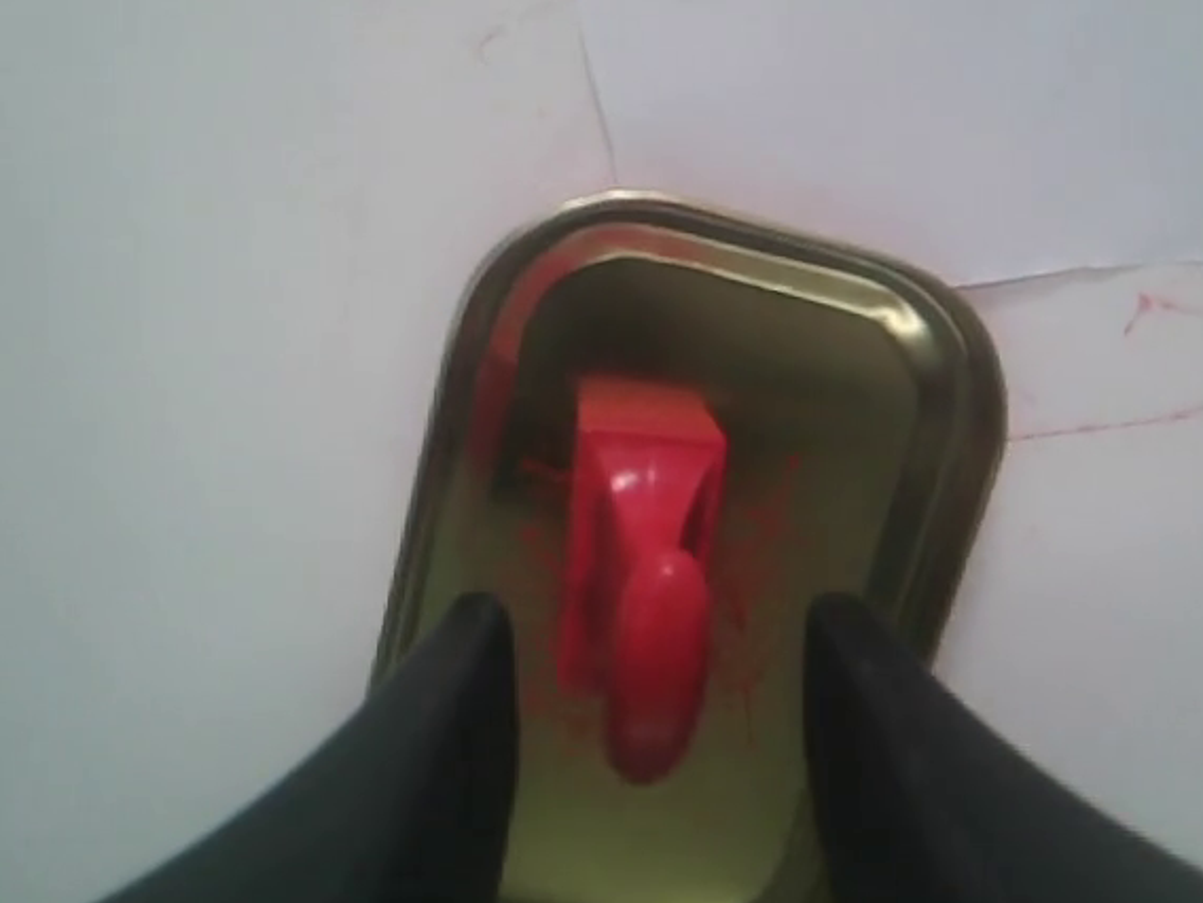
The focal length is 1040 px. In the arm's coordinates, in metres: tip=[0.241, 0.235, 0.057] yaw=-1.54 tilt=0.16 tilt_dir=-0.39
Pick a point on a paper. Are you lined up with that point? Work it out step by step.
Paper: pixel (985, 130)
Where the gripper would land: (650, 724)
Error right in the image ~ 0.055 m
Error up in the image ~ 0.072 m
Image right, in the arm's axes = (cos(yaw), sin(yaw)) = (cos(-1.54), sin(-1.54)) = (0.031, -1.000)
Image up, in the arm's axes = (-sin(yaw), cos(yaw)) = (1.000, 0.031)
Move = error right * image right + error up * image up = 0.055 * (0.031, -1.000) + 0.072 * (1.000, 0.031) = (0.074, -0.053) m
Goal = tip + move = (0.241, 0.235) + (0.074, -0.053) = (0.315, 0.182) m
Length of the move = sqrt(0.074**2 + (-0.053)**2) = 0.091 m
Lined up (within 0.02 m)? 0.091 >= 0.02, so no
